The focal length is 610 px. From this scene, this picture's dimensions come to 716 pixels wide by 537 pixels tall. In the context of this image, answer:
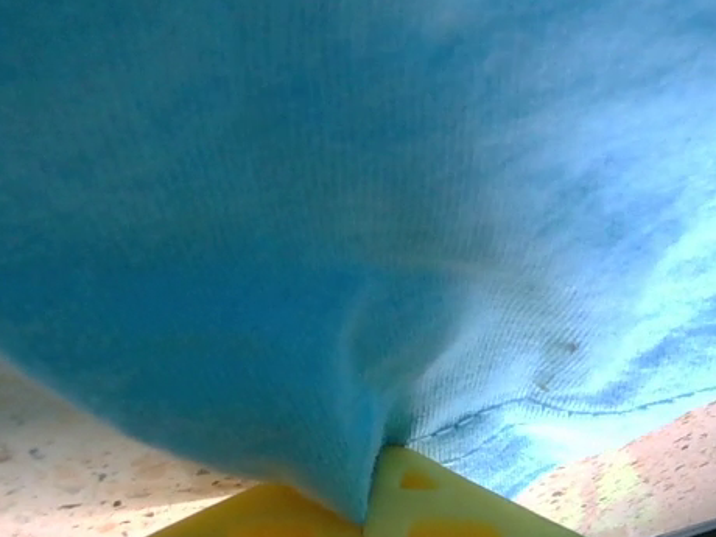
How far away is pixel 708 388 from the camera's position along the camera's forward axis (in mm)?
118

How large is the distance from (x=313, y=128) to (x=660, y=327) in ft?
0.23

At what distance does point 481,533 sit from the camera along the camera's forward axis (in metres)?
0.07

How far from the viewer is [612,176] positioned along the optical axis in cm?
6.5

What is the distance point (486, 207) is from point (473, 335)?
0.072ft

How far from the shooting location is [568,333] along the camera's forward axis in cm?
8.5

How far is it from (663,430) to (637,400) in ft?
0.14

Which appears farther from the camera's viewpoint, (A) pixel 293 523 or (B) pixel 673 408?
(B) pixel 673 408

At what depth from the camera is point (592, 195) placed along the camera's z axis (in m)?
0.07

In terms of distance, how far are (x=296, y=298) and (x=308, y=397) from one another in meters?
0.01

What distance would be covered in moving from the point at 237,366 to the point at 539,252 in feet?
0.12

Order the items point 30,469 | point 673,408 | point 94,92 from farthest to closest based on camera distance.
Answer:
point 673,408, point 30,469, point 94,92

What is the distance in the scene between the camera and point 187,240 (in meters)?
0.05

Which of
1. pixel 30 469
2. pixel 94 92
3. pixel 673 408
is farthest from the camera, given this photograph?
pixel 673 408

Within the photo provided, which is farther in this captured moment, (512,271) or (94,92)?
(512,271)

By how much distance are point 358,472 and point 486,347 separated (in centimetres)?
2.3

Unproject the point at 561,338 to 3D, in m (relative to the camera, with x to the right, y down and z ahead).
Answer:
(0.029, 0.010, 0.086)

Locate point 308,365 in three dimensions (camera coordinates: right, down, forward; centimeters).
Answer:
(-0.5, 1.0, 6.5)

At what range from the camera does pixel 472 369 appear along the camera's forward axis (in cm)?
8.3

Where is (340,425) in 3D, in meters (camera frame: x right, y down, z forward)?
(-0.002, 0.019, 0.072)

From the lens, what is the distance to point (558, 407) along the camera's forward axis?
10.0cm

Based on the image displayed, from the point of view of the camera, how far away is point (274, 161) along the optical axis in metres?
0.05

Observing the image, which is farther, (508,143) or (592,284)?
(592,284)
